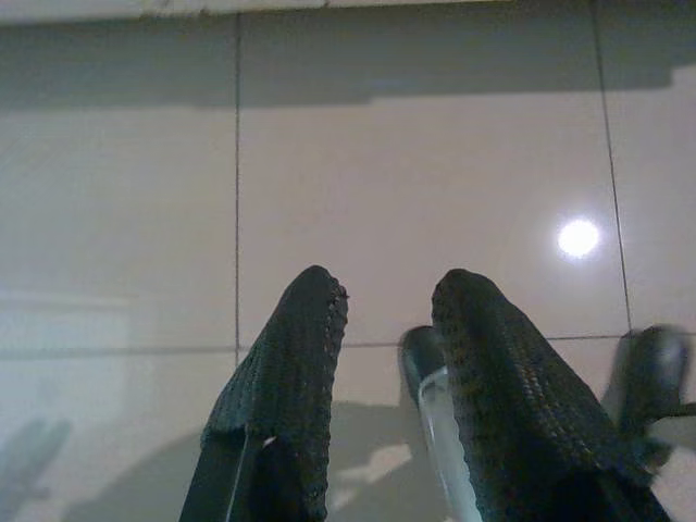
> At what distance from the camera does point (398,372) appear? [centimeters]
That's 62.0 cm.
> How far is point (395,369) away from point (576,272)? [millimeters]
Estimated: 300 mm.
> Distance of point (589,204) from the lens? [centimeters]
64.7 cm, roughly.
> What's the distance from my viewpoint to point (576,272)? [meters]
Roughly 0.638 m.
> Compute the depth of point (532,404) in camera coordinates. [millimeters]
It's roughly 63 mm from the lens.
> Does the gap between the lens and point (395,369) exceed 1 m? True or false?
false
